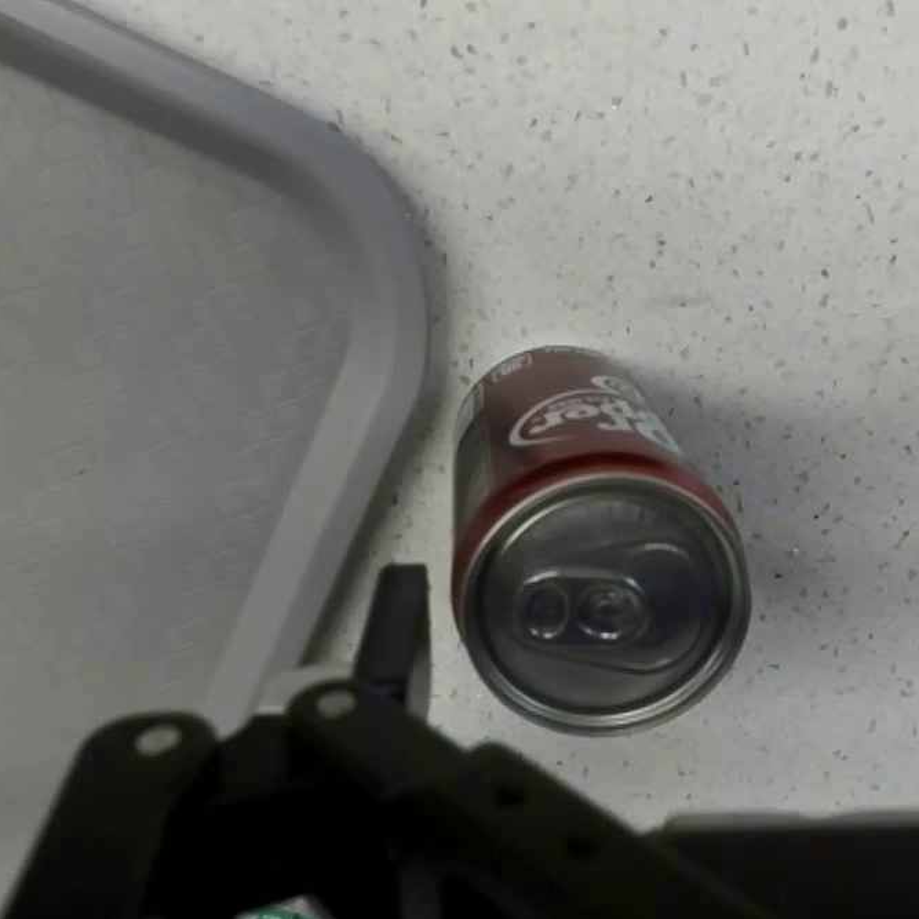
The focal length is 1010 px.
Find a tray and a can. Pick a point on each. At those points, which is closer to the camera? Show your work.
Tray: at (26, 342), depth ≈ 26.2 cm
Can: at (602, 597), depth ≈ 18.4 cm
Comparison: 18.4 < 26.2
Closer to the camera: can
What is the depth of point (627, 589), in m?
0.18
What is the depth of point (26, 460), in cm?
27.2
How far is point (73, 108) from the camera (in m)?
0.24
